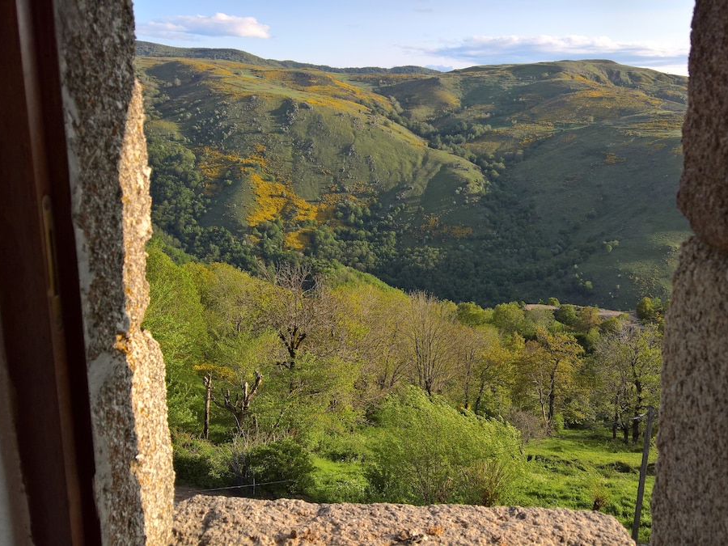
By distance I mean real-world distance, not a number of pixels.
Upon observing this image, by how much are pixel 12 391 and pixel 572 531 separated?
328 cm

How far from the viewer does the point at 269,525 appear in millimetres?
3413

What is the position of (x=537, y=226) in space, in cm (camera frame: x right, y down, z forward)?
(2126, -564, 7119)

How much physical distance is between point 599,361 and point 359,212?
49.9 meters

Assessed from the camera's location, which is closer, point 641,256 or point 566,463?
point 566,463

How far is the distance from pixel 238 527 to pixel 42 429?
6.79ft

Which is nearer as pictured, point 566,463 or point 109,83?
point 109,83

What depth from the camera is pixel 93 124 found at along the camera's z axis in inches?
60.1

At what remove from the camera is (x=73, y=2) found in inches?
56.8

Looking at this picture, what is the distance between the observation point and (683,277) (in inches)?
57.9

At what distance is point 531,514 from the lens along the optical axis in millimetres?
3835

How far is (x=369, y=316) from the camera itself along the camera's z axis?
102 feet

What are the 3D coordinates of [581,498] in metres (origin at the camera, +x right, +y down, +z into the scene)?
(8.38, 8.68, 22.31)

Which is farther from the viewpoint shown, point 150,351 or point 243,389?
point 243,389

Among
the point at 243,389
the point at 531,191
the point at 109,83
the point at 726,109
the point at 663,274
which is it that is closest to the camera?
the point at 726,109

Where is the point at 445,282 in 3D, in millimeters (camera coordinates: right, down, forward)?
(9104, 1090, 65198)

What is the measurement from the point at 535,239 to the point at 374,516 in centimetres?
6885

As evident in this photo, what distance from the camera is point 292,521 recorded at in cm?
348

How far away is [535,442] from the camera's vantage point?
95.3 feet

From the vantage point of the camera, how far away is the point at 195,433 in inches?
960

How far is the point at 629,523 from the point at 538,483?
3.67 meters

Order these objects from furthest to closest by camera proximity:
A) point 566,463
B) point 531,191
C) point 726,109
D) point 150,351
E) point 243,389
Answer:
point 531,191 > point 566,463 > point 243,389 > point 150,351 > point 726,109

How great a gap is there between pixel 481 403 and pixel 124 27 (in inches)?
1267
